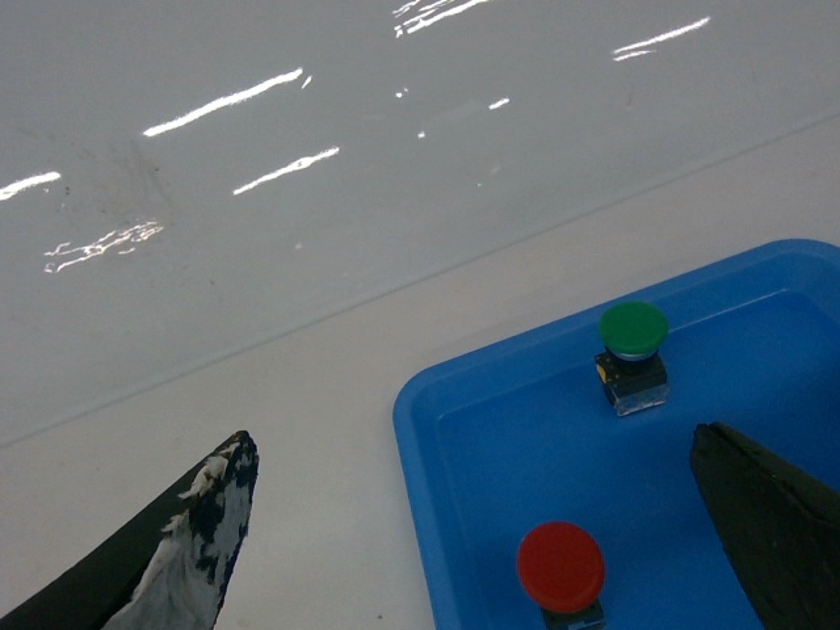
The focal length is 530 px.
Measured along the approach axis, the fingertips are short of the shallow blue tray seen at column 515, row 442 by 18.9 cm.
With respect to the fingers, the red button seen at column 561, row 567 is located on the right.
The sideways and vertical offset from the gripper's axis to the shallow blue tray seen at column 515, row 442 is 5.1 cm right and 17.6 cm down.
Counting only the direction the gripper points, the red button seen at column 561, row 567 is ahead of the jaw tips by 6.7 cm.
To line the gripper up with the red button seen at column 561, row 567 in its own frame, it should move 4.9 cm right and 13.4 cm down.
